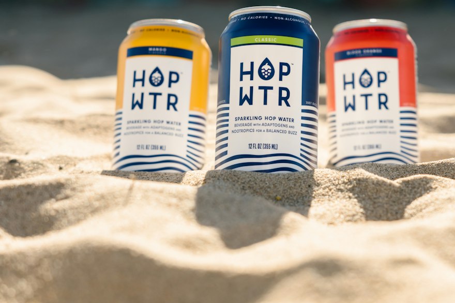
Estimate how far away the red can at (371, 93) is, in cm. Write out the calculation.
Edge pixels: (369, 19), (374, 162)
Actual size: about 9.6 cm
Size in the image = sqrt((374 - 369)^2 + (162 - 19)^2) = 143 px
Focal length: about 1350 px
Distance from the camera = focal length * actual size / size in the image = 1350 * 9.6 / 143 = 90.6 cm
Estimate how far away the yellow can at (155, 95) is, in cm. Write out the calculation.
Edge pixels: (166, 19), (158, 171)
Actual size: about 10.0 cm
Size in the image = sqrt((166 - 158)^2 + (171 - 19)^2) = 152 px
Distance from the camera = focal length * actual size / size in the image = 1350 * 10.0 / 152 = 88.8 cm
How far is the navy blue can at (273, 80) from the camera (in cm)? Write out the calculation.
Edge pixels: (270, 7), (266, 173)
Actual size: about 10.6 cm
Size in the image = sqrt((270 - 266)^2 + (173 - 7)^2) = 166 px
Distance from the camera = focal length * actual size / size in the image = 1350 * 10.6 / 166 = 86.2 cm
